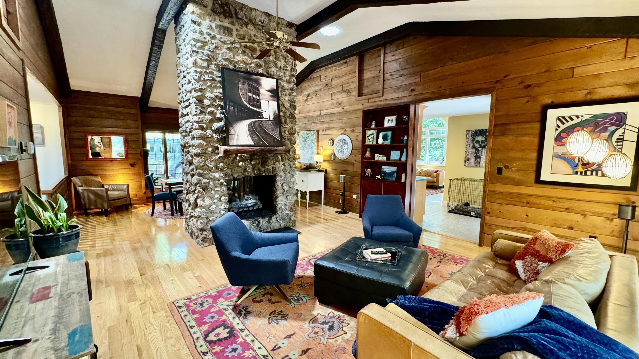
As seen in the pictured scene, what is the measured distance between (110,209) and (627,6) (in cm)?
872

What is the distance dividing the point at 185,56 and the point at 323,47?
258 cm

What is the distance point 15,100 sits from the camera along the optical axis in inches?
92.7

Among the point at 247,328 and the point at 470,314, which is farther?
the point at 247,328

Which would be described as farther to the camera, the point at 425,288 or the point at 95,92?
the point at 95,92

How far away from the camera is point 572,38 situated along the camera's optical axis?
290 cm

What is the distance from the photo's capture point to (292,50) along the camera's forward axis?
9.70 ft

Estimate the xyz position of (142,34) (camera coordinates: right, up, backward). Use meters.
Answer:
(-3.14, 2.57, -4.56)

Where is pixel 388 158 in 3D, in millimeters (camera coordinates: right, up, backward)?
(1343, 404, -5032)

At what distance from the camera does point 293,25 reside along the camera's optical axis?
14.3ft

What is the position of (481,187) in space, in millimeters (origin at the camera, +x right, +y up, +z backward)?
(3871, -191, -6208)

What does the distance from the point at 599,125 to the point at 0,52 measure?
18.3 ft

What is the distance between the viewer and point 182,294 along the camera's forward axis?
2527 millimetres

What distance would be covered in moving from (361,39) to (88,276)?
16.4 ft

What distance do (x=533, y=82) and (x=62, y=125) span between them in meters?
8.20

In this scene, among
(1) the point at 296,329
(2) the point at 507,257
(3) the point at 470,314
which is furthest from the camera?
(2) the point at 507,257

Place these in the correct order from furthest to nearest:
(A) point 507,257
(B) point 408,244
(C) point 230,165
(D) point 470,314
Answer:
1. (C) point 230,165
2. (B) point 408,244
3. (A) point 507,257
4. (D) point 470,314

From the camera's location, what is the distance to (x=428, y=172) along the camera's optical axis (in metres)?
9.82

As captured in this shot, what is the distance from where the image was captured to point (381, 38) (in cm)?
455

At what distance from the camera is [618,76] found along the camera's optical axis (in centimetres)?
271

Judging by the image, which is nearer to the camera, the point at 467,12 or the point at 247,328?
the point at 247,328

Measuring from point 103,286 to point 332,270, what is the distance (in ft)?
7.83

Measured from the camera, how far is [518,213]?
11.2ft
